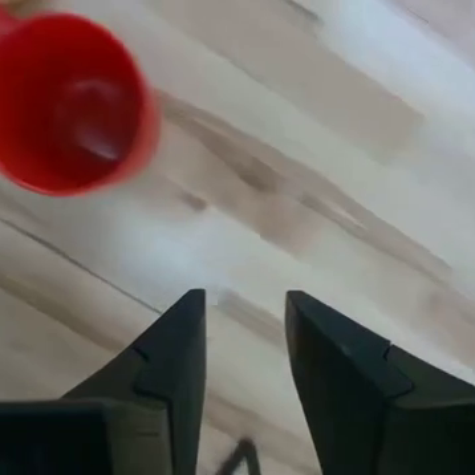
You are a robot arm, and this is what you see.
<question>Gripper needs to go left or right to reach the red mug?
A. right
B. left</question>
<answer>B.</answer>
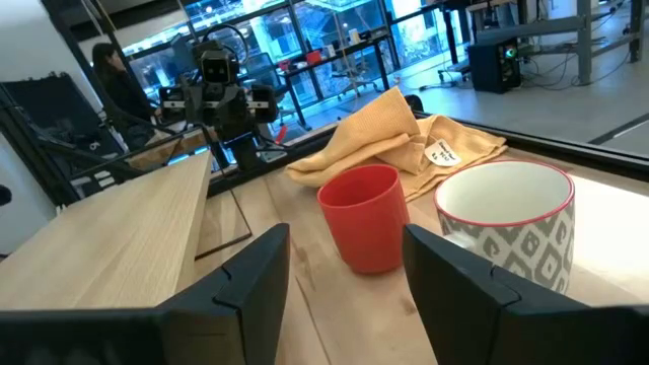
<question>Gripper needs to go left or right to reach the red mug near 359,234?
A. right
B. left</question>
<answer>A.</answer>
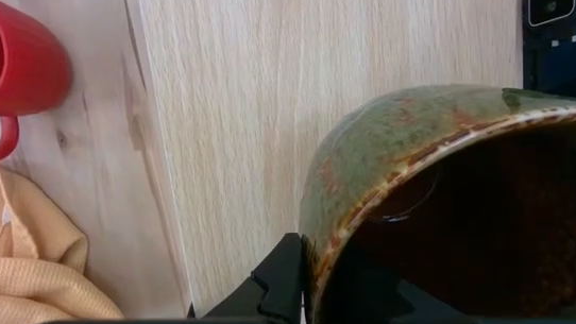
<question>Gripper needs to go left or right to reach the red mug?
A. left
B. right</question>
<answer>A.</answer>
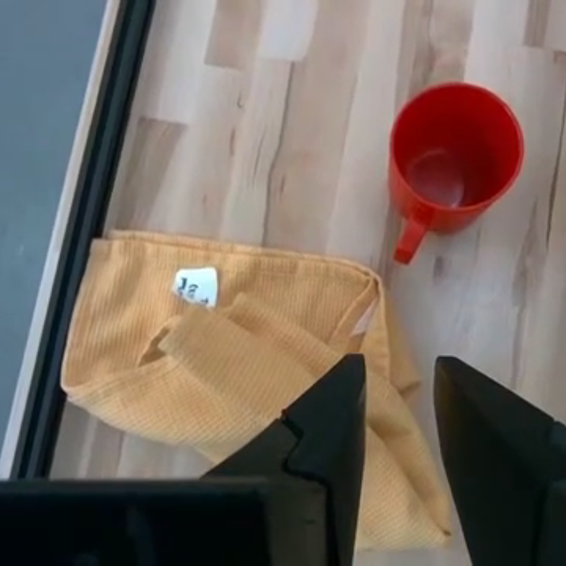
<question>Gripper needs to go left or right to reach the handle?
A. left
B. right</question>
<answer>B.</answer>
